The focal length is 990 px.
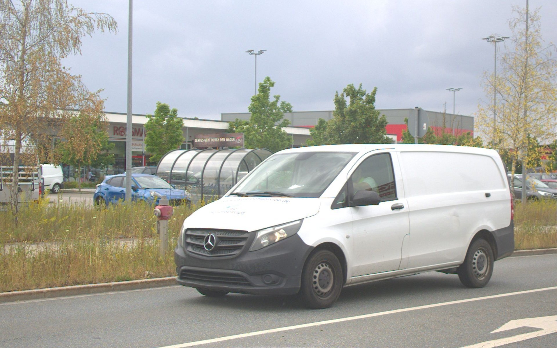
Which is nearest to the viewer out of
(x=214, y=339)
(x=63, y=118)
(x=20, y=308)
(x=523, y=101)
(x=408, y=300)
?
(x=214, y=339)

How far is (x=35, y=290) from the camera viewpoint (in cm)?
1166

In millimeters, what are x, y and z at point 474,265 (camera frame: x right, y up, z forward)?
(2597, -1238, 13063)

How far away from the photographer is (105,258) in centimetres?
1473

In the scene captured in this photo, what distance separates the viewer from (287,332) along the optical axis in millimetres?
9218

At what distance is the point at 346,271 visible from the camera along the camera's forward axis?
1103 centimetres

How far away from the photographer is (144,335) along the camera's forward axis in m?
8.98

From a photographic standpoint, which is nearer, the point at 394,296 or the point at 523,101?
the point at 394,296

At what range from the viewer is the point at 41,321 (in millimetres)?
9923

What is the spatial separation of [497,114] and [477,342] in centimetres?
2553

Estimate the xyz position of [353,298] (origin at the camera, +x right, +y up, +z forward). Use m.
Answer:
(0.86, -1.43, 11.16)

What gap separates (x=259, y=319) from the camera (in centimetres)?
1015

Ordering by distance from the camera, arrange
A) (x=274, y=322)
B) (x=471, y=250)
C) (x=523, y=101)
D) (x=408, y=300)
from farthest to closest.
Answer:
(x=523, y=101) → (x=471, y=250) → (x=408, y=300) → (x=274, y=322)

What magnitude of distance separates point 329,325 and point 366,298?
5.47ft

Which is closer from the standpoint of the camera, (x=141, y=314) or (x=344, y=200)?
(x=141, y=314)

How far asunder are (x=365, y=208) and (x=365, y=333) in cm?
249

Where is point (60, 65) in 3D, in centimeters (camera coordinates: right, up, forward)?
(-445, 213, 2042)

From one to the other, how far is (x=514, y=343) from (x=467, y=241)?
406 centimetres

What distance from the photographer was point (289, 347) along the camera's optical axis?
331 inches

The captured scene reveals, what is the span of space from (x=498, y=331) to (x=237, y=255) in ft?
10.6

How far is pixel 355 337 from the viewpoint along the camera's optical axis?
8.98m

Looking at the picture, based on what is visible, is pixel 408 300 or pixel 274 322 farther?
pixel 408 300

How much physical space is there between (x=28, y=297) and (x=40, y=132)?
32.4 ft
